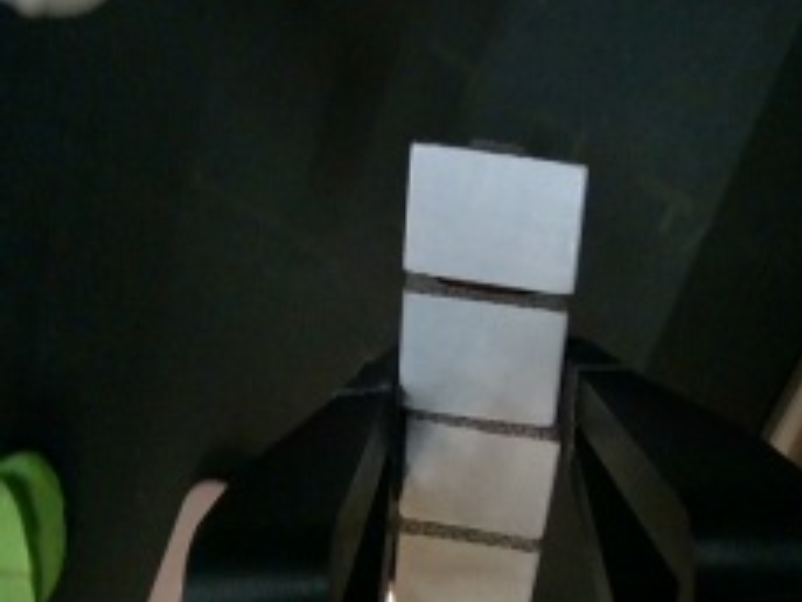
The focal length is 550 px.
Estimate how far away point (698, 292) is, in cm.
19.9
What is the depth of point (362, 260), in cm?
21.5
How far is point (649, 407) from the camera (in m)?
0.098
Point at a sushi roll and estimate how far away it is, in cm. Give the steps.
Location: (488, 250)
Edges: (400, 377), (557, 393)
Apparent size = √((557 - 400)² + (393 - 377)²) = 158 px
Real size ≈ 3.3 cm
Depth = focal length · real size / apparent size = 550 · 3.3 / 158 = 11.5 cm
